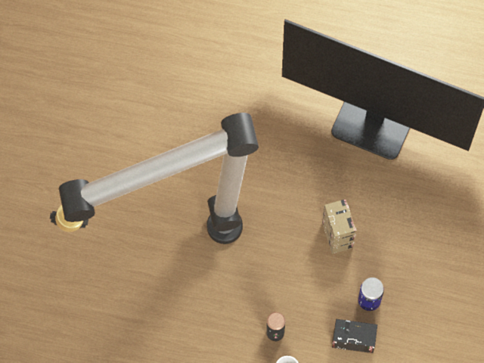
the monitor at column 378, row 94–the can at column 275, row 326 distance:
75 centimetres
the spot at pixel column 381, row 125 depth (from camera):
484 centimetres
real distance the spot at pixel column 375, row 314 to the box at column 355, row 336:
14 centimetres
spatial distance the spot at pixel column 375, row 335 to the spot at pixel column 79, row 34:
135 centimetres
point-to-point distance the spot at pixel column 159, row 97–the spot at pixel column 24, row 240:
61 centimetres
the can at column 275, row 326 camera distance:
449 centimetres
